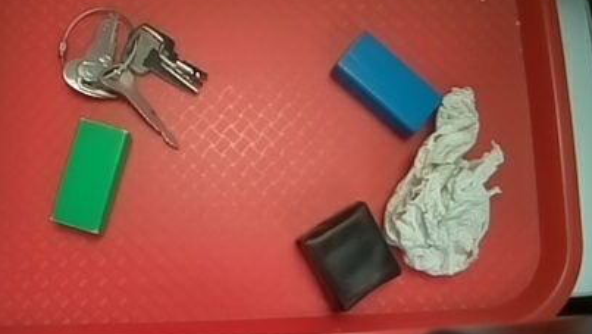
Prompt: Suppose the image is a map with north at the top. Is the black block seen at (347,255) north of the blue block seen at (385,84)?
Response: No

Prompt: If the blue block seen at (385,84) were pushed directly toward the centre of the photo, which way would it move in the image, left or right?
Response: Left

